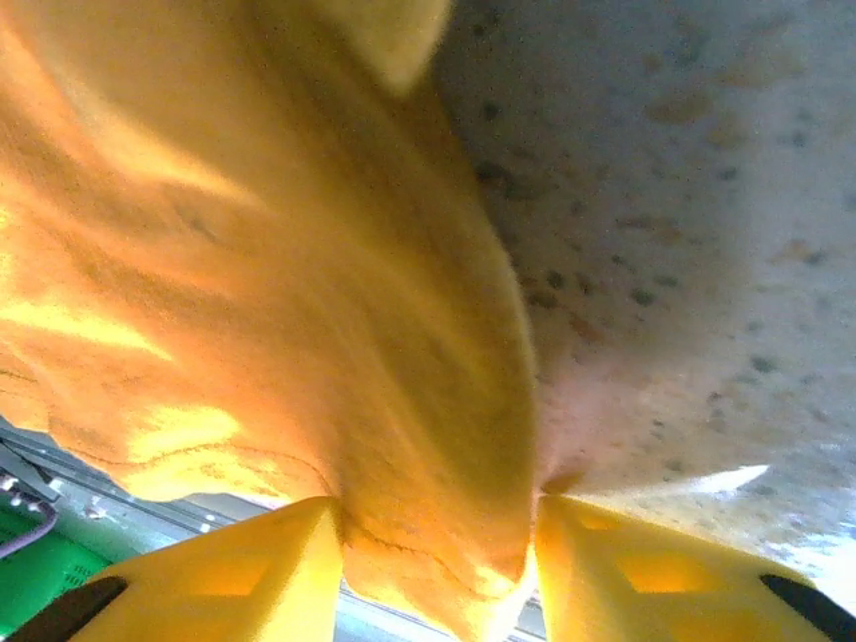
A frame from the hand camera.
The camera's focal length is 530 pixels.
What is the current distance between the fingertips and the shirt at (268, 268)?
55 millimetres
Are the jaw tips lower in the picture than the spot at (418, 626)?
no
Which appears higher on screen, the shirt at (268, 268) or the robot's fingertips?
the shirt at (268, 268)
